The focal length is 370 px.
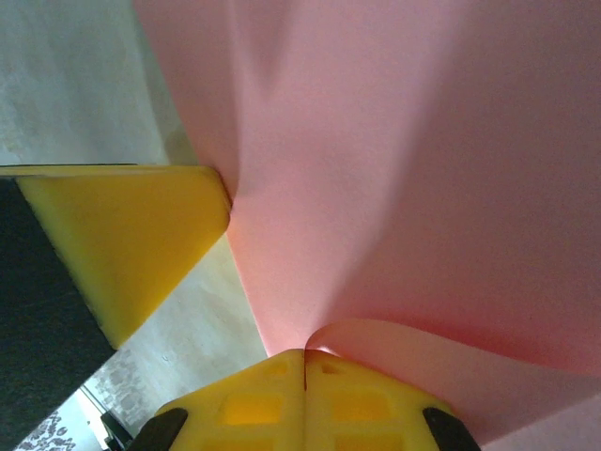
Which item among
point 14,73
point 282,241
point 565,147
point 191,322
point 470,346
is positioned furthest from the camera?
point 14,73

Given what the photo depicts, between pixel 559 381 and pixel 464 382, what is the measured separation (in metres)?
0.02

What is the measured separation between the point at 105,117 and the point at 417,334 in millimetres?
133

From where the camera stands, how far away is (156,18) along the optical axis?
0.316 feet

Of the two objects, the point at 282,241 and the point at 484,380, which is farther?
the point at 282,241

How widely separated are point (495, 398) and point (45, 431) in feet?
2.49

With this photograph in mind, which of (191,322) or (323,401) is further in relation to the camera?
(191,322)

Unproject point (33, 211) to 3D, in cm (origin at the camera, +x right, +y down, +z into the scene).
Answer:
(-4.5, -0.3, 6.2)

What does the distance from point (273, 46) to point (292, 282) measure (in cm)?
5.8

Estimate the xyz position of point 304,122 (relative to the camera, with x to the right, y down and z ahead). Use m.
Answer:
(0.001, -0.022, 0.077)

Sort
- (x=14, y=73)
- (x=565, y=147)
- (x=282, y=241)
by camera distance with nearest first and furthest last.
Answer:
(x=565, y=147)
(x=282, y=241)
(x=14, y=73)

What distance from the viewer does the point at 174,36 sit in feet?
0.31

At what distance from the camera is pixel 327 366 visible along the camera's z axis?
0.266 feet

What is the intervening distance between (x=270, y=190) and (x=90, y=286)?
0.146ft

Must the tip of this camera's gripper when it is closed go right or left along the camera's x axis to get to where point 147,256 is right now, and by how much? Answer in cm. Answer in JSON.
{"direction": "left", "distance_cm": 3.2}

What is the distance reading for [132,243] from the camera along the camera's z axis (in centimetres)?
7.3

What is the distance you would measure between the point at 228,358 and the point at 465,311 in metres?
0.11

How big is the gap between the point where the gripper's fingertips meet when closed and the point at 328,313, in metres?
0.01

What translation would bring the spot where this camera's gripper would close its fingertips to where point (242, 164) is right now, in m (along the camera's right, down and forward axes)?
(-0.016, -0.052, 0.002)

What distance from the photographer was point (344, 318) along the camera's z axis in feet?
0.30

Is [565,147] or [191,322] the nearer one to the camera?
[565,147]

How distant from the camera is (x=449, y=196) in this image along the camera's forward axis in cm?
6.2

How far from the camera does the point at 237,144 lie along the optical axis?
9.4cm

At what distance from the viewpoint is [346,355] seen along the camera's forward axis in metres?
0.10

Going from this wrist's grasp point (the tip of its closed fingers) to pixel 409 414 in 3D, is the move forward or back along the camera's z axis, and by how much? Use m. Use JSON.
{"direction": "back", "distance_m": 0.032}

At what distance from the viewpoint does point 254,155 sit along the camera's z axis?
9.1 centimetres

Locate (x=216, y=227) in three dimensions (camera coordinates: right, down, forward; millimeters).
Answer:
(-22, 0, 95)
